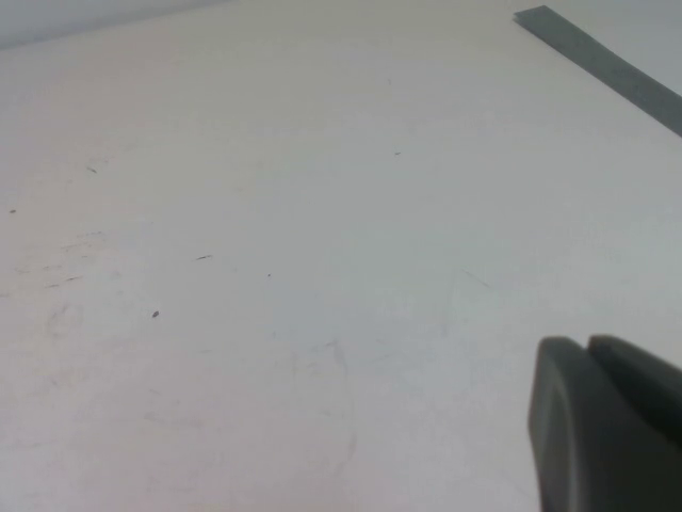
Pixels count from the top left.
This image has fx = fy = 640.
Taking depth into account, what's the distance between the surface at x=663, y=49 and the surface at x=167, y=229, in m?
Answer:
0.389 m
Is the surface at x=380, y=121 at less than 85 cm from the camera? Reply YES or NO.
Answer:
YES
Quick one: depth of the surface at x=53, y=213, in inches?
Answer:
17.2 in
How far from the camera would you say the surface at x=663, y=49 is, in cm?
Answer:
48.7 cm
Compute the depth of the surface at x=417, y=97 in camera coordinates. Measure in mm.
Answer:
487 mm
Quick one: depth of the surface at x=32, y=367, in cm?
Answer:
32.8 cm
